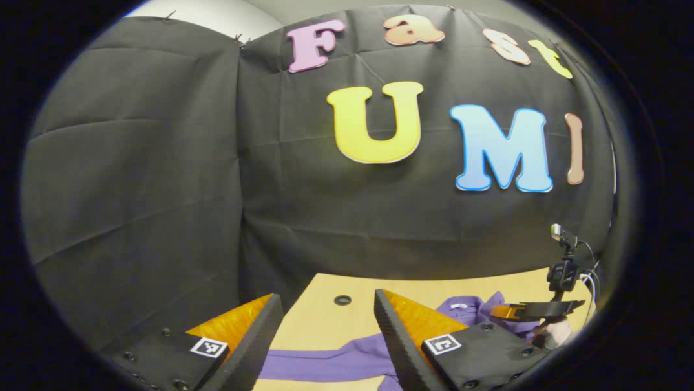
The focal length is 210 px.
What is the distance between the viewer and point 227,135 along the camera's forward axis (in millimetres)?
889

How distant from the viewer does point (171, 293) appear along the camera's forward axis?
1.712ft

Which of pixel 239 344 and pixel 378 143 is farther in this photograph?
pixel 378 143

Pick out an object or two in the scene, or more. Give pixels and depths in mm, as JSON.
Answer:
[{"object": "garment", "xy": [482, 306], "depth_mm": 473}, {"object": "tabletop", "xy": [342, 299], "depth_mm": 651}]

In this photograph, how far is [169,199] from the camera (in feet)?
1.944

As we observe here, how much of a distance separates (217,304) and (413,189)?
1085 mm

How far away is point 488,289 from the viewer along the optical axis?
0.588m

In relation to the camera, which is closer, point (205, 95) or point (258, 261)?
point (205, 95)

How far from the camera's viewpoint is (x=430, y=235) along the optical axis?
2.343 feet

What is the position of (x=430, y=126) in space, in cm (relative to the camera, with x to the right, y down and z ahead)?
(30.7, -28.1, 66.8)

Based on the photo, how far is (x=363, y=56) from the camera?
2.324 ft

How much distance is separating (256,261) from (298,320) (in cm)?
61.7

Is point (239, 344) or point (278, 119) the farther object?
point (278, 119)

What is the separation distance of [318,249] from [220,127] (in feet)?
2.728

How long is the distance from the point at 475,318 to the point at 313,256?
74.5 cm

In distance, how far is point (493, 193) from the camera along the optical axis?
610 millimetres

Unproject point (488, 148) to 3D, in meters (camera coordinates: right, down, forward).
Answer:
(0.514, -0.191, 0.597)

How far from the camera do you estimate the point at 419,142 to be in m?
0.690
